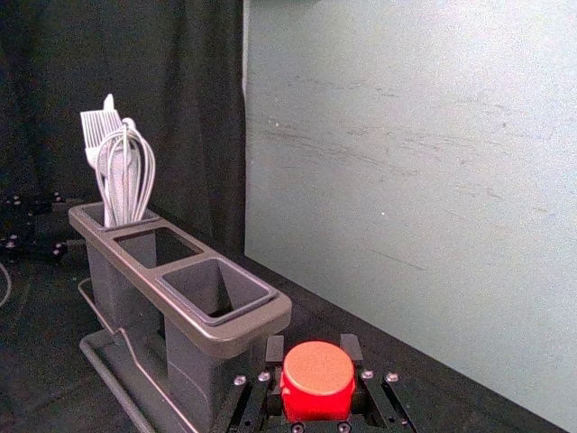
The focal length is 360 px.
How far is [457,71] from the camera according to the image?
1.926 ft

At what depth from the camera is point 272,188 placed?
0.946m

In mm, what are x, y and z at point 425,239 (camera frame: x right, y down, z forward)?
(270, 44, 693)

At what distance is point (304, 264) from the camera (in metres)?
0.935

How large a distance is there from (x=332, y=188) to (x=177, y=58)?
0.482 metres

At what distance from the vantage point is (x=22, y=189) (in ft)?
2.408

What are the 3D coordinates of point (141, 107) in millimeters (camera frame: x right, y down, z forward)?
(-349, -259, 837)

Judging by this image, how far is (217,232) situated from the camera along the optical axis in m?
1.034

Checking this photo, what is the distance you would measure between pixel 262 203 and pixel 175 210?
0.786ft

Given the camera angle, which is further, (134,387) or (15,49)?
(15,49)

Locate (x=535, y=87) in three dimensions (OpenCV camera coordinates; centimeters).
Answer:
(36.8, -19.2, 52.2)

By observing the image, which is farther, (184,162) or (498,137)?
(184,162)

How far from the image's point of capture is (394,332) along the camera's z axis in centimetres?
79.7

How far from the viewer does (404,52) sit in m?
0.638

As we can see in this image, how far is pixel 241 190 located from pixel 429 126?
0.533 m

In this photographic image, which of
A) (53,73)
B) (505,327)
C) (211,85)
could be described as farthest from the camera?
(211,85)

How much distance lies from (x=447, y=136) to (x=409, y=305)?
0.355 m

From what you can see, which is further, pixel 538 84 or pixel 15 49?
pixel 15 49

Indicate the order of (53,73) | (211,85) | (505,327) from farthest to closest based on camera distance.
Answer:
(211,85) → (53,73) → (505,327)

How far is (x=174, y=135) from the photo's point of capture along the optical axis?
2.962ft

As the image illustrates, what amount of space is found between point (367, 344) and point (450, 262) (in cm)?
33.4

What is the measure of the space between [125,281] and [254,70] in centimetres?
72.0

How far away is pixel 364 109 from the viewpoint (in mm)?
717
